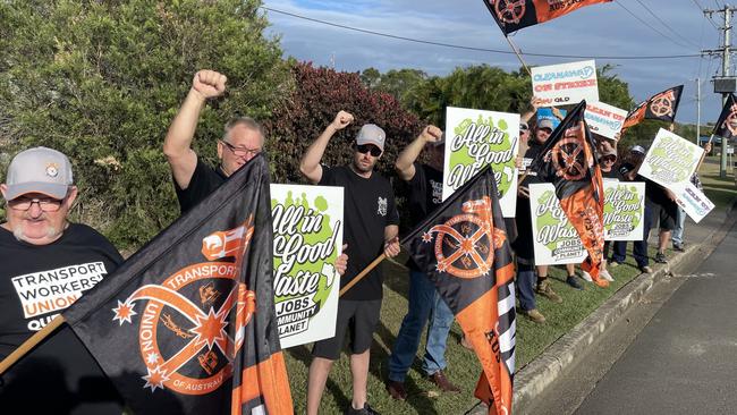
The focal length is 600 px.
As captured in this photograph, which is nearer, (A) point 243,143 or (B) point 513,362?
(A) point 243,143

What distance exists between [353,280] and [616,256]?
294 inches

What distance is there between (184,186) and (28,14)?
13.2ft

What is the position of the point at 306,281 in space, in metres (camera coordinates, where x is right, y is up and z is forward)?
(-0.37, -0.44, 3.60)

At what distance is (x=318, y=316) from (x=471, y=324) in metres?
0.95

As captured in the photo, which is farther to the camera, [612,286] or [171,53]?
[612,286]

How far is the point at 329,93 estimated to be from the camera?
7.51 metres

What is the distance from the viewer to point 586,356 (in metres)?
6.11

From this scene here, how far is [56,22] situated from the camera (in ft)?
19.1

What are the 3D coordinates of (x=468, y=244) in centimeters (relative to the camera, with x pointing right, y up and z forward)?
(64, -24, 387)

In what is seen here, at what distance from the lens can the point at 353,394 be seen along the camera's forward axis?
4164 millimetres

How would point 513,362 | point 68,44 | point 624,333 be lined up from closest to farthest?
1. point 513,362
2. point 68,44
3. point 624,333

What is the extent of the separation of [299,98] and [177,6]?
184 cm

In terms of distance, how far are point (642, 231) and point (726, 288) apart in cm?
170

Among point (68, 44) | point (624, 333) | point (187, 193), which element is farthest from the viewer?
point (624, 333)

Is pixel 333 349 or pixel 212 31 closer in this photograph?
pixel 333 349

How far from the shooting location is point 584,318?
6.80 m

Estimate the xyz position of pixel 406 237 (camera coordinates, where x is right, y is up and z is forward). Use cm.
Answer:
(25, -20, 394)

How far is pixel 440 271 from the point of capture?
390 cm

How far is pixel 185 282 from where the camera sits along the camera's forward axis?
2.34 meters

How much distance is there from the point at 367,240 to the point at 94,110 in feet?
11.2

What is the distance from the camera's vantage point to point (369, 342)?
13.1ft

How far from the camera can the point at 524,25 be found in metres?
7.10
